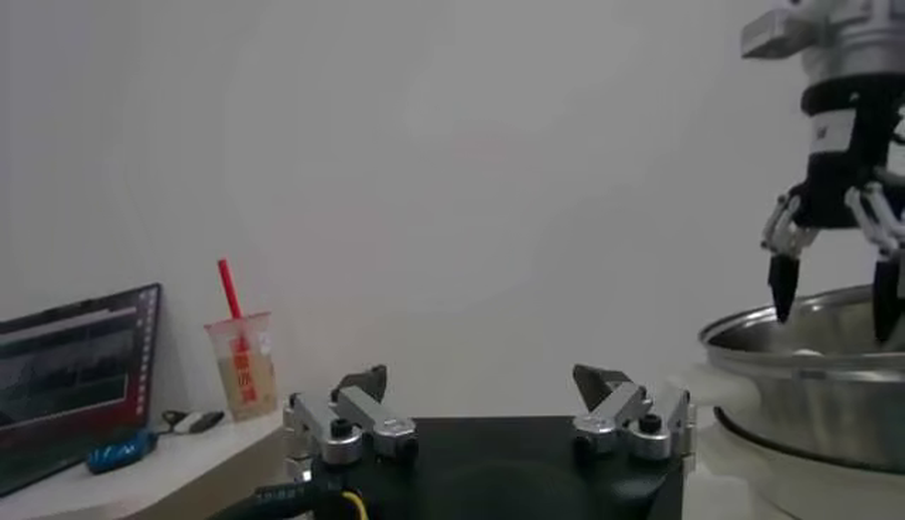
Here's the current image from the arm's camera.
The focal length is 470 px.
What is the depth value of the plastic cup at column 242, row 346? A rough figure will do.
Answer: 652 mm
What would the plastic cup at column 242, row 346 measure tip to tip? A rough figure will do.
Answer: 137 mm
